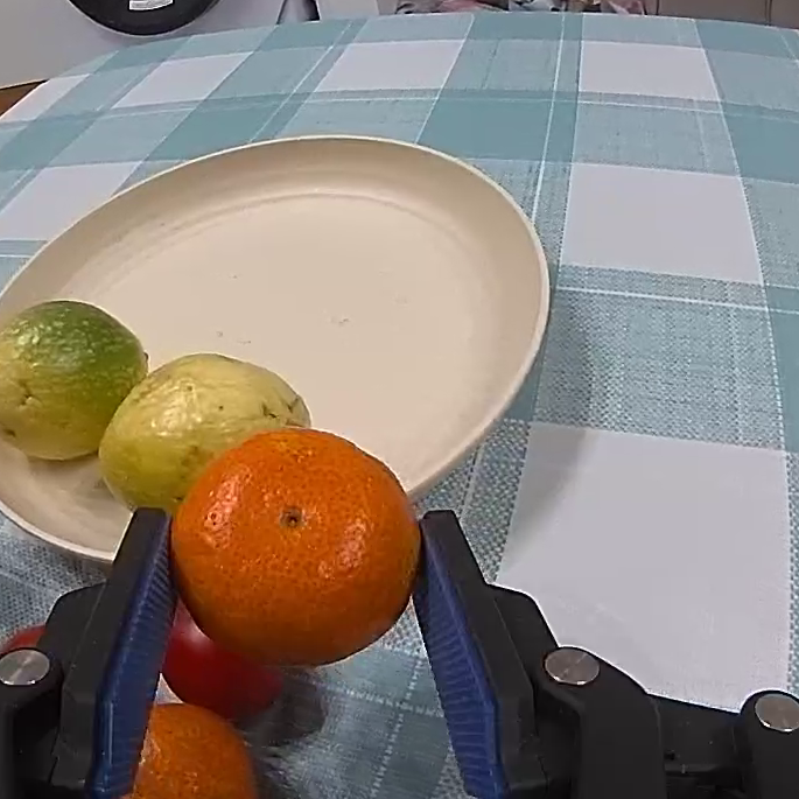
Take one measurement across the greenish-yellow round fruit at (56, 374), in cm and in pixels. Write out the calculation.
Actual span: about 4.8 cm
Opposite edges: (12, 443), (99, 309)
Span in the image = sqrt((99 - 12)^2 + (443 - 309)^2) = 160 px
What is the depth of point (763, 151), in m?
0.266
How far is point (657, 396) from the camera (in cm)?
19.3
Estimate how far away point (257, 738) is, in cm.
15.1
